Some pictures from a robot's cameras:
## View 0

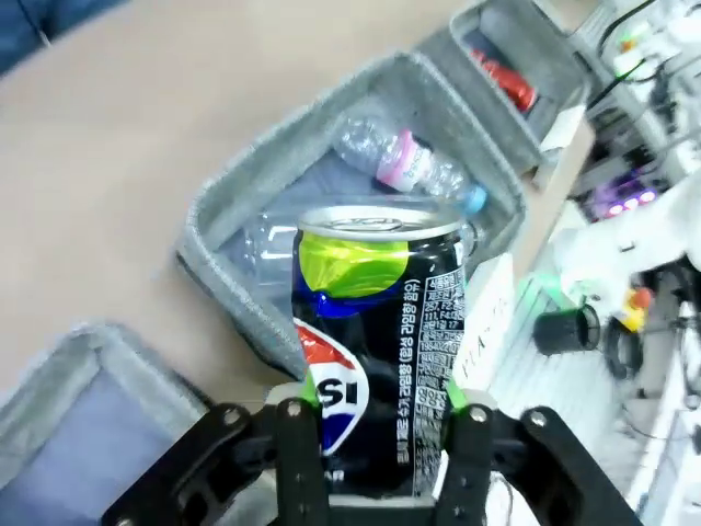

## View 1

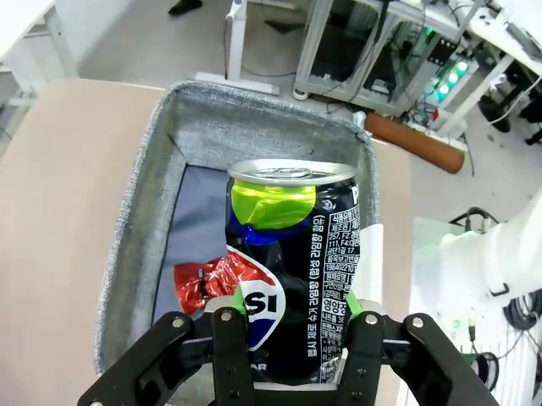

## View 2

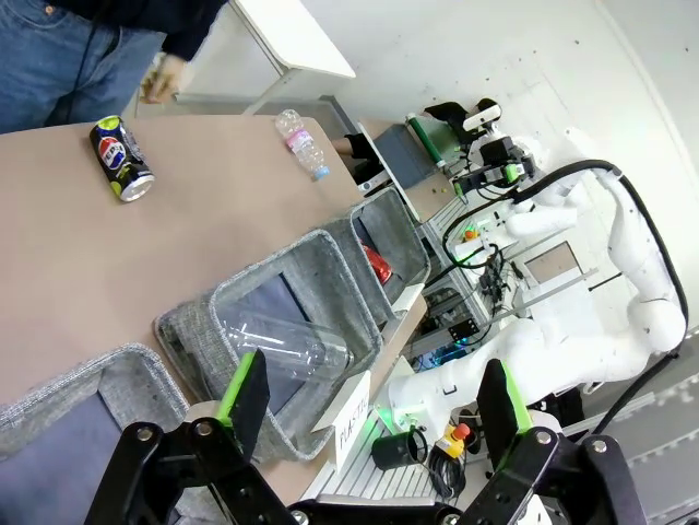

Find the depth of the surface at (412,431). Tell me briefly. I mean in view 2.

Roughly 83.5 centimeters.

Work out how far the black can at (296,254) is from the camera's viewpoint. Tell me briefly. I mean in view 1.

Roughly 10.2 centimeters from the viewpoint.

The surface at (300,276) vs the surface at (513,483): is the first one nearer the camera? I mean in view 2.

No

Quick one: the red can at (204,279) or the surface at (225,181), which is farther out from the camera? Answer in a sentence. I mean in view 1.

The farther one is the surface at (225,181).

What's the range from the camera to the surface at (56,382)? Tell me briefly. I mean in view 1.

Estimated at 23.7 centimeters.

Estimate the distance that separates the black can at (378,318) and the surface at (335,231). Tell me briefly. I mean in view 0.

approx 2.4 centimeters

